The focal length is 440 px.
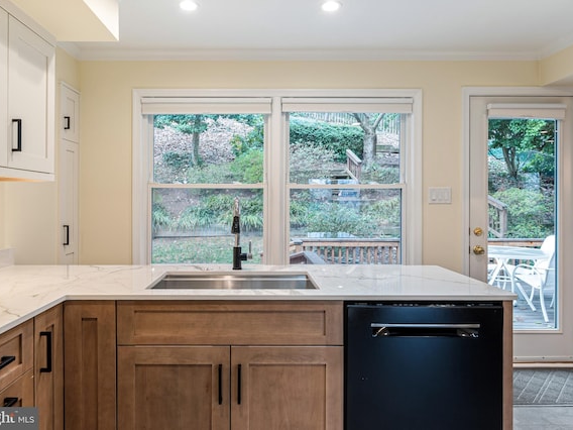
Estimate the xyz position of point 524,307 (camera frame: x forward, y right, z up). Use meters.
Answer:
(3.38, 1.84, -0.72)

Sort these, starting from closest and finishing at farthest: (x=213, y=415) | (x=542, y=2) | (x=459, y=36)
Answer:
(x=213, y=415) < (x=542, y=2) < (x=459, y=36)

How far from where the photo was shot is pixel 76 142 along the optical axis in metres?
3.21

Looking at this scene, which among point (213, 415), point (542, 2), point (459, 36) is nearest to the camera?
point (213, 415)

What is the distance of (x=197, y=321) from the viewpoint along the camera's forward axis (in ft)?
5.69

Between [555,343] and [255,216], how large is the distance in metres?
2.50

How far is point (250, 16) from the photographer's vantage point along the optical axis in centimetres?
272

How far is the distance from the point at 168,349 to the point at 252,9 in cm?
199

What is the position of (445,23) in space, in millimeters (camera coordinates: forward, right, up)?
(2805, 1020, 1227)

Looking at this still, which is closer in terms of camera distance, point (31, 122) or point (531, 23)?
point (31, 122)

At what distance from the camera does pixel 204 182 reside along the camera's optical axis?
3.39 meters

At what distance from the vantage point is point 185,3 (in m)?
2.54

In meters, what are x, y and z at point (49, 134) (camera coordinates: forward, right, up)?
(2.11, -1.13, 0.38)

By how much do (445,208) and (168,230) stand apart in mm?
2124

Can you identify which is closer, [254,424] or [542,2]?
[254,424]

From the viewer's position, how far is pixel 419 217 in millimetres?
3309

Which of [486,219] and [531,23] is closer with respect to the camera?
[531,23]

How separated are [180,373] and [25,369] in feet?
1.73

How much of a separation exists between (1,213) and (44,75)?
2.83ft

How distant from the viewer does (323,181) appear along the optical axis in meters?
3.40

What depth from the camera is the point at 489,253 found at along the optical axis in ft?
11.0

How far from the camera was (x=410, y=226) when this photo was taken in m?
3.35

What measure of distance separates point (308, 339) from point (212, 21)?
2090mm
